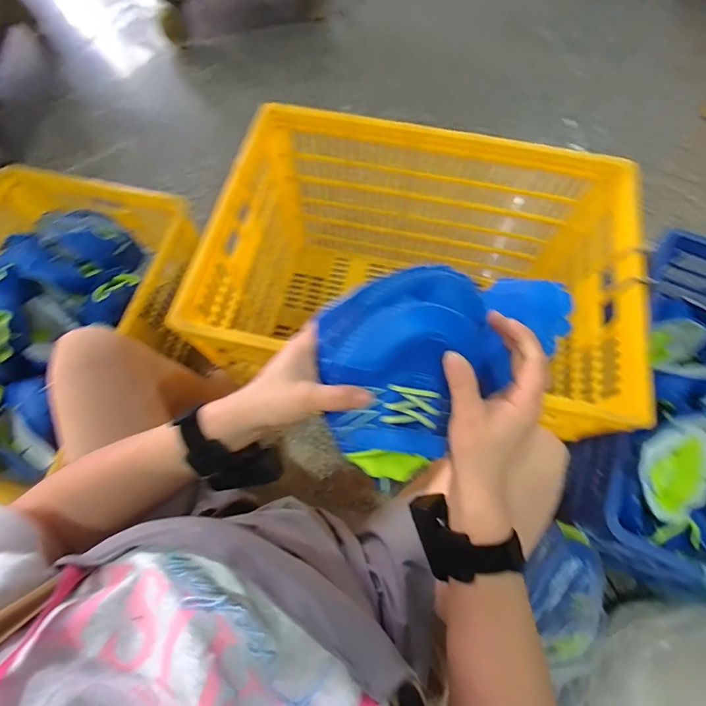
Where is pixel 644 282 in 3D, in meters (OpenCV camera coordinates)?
(0.433, -0.104, 0.573)

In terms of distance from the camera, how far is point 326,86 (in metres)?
1.438

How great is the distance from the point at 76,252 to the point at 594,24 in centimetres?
182.7

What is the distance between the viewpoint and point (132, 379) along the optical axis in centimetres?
54.6

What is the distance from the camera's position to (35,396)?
0.607 m

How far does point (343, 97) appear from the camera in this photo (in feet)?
4.702

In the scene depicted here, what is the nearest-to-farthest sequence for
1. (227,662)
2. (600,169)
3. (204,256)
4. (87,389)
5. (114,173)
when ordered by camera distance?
(227,662), (87,389), (204,256), (600,169), (114,173)

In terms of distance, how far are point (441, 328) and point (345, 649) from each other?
215mm

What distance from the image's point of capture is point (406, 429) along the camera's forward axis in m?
0.311

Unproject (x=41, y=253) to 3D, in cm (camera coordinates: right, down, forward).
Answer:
(-57.7, -18.4, 71.5)

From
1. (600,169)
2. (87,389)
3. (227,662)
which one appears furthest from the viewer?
(600,169)

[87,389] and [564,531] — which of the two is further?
[564,531]

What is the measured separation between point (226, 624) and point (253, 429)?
152 mm

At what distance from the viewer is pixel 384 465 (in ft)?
1.113

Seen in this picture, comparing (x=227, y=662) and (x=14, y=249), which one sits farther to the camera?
(x=14, y=249)

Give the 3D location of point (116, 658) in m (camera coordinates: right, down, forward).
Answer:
(-0.109, 0.140, 0.177)

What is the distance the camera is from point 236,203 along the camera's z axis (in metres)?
0.647

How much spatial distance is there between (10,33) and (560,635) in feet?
6.878

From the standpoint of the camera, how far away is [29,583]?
0.662 feet

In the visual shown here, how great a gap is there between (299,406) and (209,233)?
40.7 cm

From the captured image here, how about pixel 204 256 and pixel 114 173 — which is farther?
pixel 114 173

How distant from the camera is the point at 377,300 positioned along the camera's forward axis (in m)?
0.300

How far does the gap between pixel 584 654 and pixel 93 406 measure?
82.0 cm
